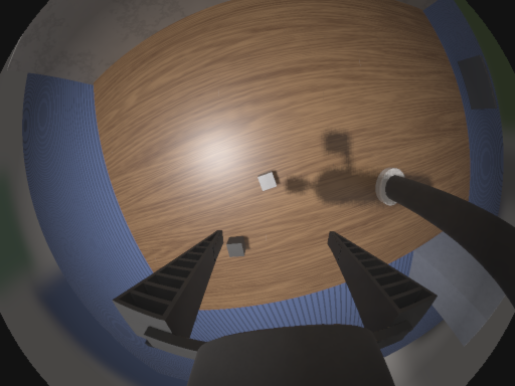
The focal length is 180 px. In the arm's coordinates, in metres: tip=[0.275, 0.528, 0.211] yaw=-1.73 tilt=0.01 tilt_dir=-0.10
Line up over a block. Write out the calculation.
Block: pixel (267, 180)
Where the gripper would land: (270, 186)
Gap right in the image ≈ -0.007 m
Gap up in the image ≈ 0.011 m
Image right, in the arm's axes = (cos(yaw), sin(yaw)) = (cos(-1.73), sin(-1.73)) = (-0.159, -0.987)
Image up, in the arm's axes = (-sin(yaw), cos(yaw)) = (0.987, -0.159)
Move = gap right × image right + gap up × image up = -0.007 × (-0.159, -0.987) + 0.011 × (0.987, -0.159) = (0.012, 0.005) m
New position = tip + move = (0.275, 0.528) + (0.012, 0.005) = (0.287, 0.533) m
Distance to move = √(0.012² + 0.005²) = 0.013 m
Already lined up (within 0.02 m)? 0.013 < 0.02, so yes
